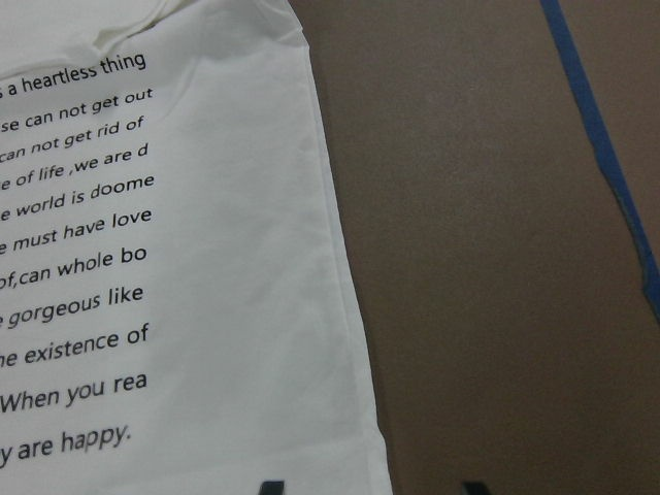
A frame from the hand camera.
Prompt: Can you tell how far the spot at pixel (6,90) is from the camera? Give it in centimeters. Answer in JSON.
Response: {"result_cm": 31.4}

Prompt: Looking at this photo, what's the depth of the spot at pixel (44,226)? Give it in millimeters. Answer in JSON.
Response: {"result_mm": 275}

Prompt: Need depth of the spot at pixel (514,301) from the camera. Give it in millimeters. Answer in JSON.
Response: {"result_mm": 215}

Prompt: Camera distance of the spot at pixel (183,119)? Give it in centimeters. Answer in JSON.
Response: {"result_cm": 28.9}

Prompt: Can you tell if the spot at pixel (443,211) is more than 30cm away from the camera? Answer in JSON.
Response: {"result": false}

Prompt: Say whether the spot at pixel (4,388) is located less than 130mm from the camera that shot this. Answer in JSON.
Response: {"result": false}

